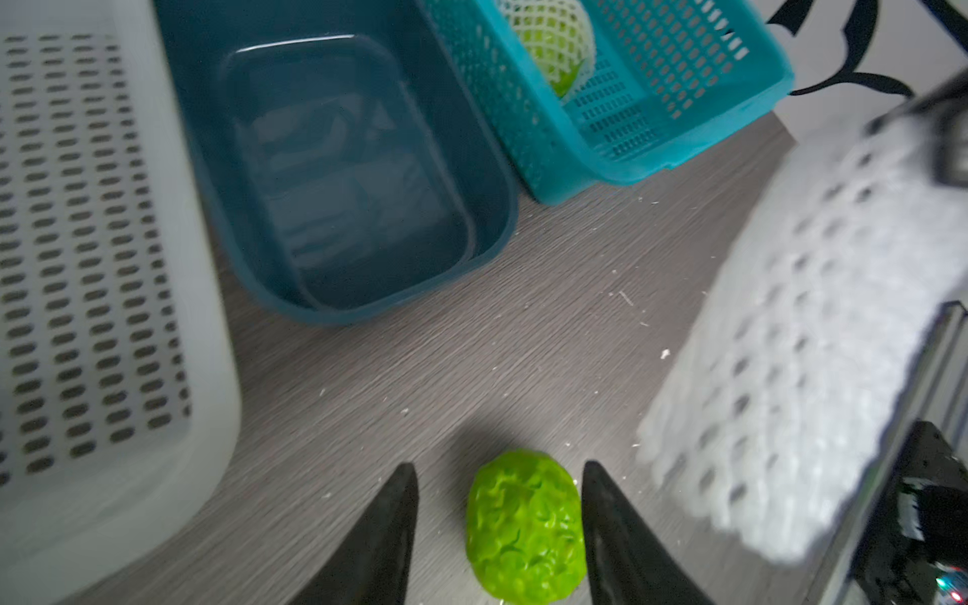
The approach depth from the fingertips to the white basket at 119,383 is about 3.2 in.
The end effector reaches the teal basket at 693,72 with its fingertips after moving 8.0 in to the right, 4.7 in up and 13.2 in forward.
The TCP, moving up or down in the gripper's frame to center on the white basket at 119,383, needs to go 1.5 in down.
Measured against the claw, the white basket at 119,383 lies left.
